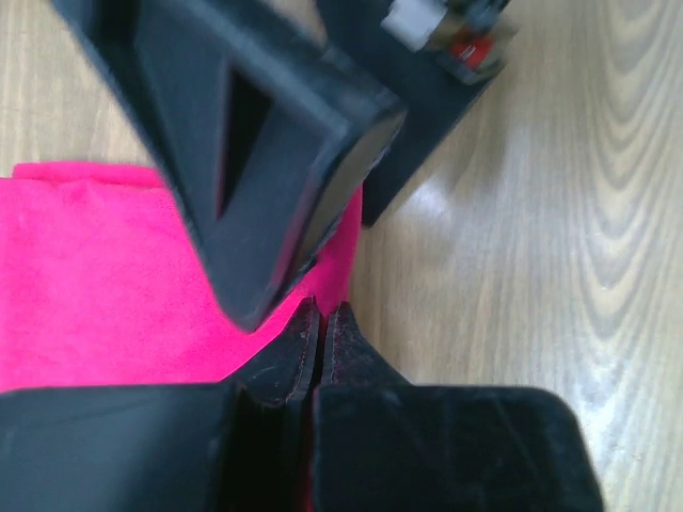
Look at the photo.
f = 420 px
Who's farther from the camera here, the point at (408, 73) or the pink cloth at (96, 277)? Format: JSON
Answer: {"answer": "pink cloth at (96, 277)"}
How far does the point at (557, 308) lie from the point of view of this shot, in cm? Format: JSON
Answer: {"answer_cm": 17.3}
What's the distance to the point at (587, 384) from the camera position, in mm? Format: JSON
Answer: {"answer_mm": 170}
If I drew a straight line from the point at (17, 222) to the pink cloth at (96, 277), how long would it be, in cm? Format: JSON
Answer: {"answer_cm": 5.7}
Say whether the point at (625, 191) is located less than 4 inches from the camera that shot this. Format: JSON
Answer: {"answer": false}
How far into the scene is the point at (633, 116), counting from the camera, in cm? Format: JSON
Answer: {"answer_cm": 16.6}
